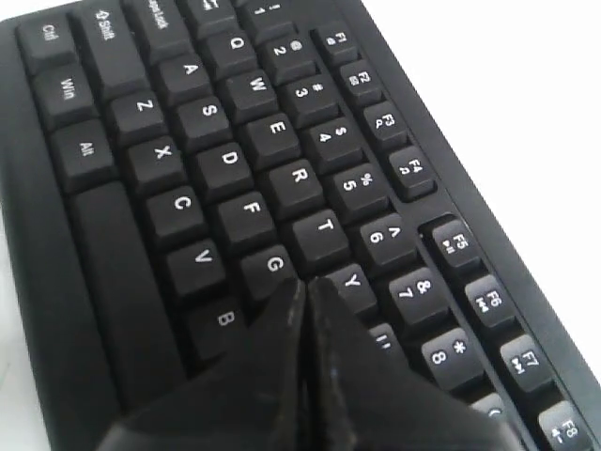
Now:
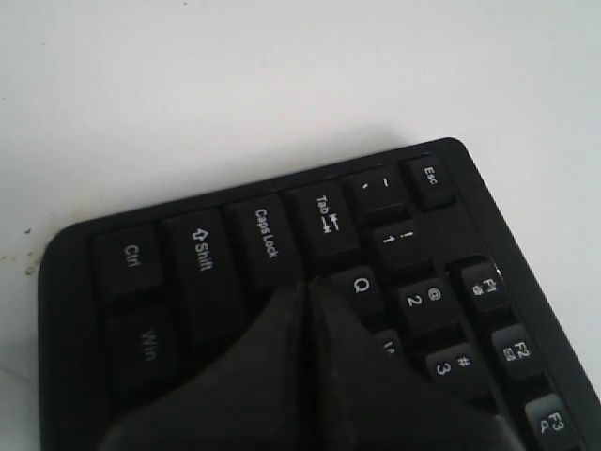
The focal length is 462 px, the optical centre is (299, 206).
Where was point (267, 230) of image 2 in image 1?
[158, 11]
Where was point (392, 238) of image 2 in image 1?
[262, 11]
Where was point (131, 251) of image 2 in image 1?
[48, 29]
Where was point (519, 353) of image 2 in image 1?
[362, 80]
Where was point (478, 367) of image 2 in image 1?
[329, 91]
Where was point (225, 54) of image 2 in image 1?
out of view
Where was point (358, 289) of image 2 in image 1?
[234, 47]
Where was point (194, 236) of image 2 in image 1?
[98, 16]
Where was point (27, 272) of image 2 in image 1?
out of view
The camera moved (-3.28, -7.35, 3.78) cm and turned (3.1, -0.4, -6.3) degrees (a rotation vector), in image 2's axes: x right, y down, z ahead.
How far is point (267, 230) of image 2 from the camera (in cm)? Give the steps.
Same point in image 1: (158, 11)
Lens distortion: small
Corrected for the turn = (158, 11) rotated by (-3.1, 0.4, 6.3) degrees = (185, 26)
Disparity in y = 26 - 230 = -204 px
Pixels from centre = 26 - 206 = -180 px
Depth = (focal length * move down - pixels from centre * move ahead) / disparity = (462 * (-7.35) - (-180) * 3.78) / (-204) = (-3395.7 - (-680.4)) / (-204) = -2715.3 / (-204) = 13.3 cm
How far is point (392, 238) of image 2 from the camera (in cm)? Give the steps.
Same point in image 1: (262, 11)
Lens distortion: small
Corrected for the turn = (262, 11) rotated by (-3.1, 0.4, 6.3) degrees = (286, 37)
Disparity in y = 37 - 238 = -201 px
Pixels from centre = 37 - 206 = -169 px
Depth = (focal length * move down - pixels from centre * move ahead) / disparity = (462 * (-7.35) - (-169) * 3.78) / (-201) = (-3395.7 - (-638.82)) / (-201) = -2756.88 / (-201) = 13.7 cm
